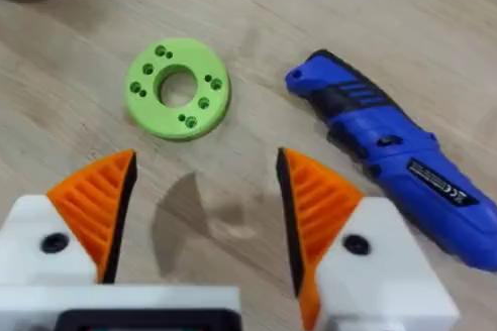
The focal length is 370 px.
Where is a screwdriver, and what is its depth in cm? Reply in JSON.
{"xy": [400, 168], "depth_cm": 26.4}
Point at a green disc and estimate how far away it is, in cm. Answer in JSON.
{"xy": [177, 86], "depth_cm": 33.1}
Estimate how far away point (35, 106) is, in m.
0.344
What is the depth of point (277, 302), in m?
0.296
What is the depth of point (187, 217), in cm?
31.4
